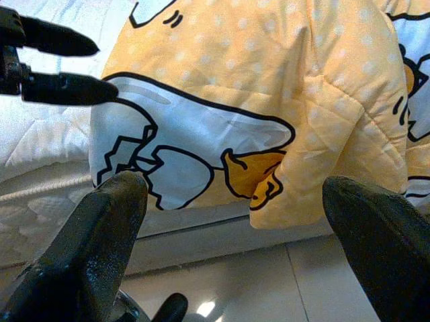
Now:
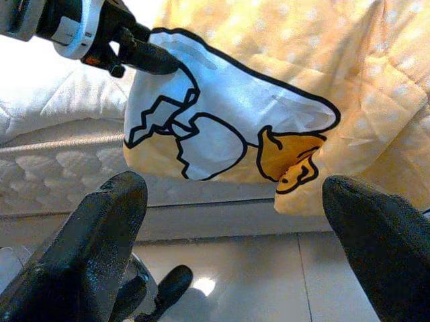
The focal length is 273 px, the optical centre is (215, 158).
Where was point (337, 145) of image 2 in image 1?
[294, 160]
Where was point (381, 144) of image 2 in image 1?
[334, 153]
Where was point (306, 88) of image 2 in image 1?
[258, 110]
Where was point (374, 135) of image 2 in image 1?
[325, 146]
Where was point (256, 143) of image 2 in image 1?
[221, 166]
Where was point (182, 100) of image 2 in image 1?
[141, 137]
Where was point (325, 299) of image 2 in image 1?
[321, 306]
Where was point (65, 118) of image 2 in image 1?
[32, 166]
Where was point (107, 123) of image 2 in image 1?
[75, 165]
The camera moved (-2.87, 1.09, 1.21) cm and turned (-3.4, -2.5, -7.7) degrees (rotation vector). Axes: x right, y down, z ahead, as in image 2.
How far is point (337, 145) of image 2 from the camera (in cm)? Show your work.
In image 1: (294, 160)
Lens distortion: small
Without the rotation = (294, 160) rotated by (3.4, 2.5, 7.7) degrees = (307, 155)
Disparity in x = 307 - 337 = -30 px
Pixels from centre = 307 - 215 = 92 px
Depth = (focal length × move right - pixels from centre × move ahead) / disparity = (273 × (-2.87) - 92 × 1.21) / (-30) = (-783.51 - 111.32) / (-30) = -894.83 / (-30) = 29.8 cm
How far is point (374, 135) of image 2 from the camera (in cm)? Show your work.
In image 1: (325, 146)
Lens distortion: small
Without the rotation = (325, 146) rotated by (3.4, 2.5, 7.7) degrees = (341, 145)
Disparity in x = 341 - 374 = -33 px
Pixels from centre = 341 - 215 = 126 px
Depth = (focal length × move right - pixels from centre × move ahead) / disparity = (273 × (-2.87) - 126 × 1.21) / (-33) = (-783.51 - 152.46) / (-33) = -935.97 / (-33) = 28.4 cm
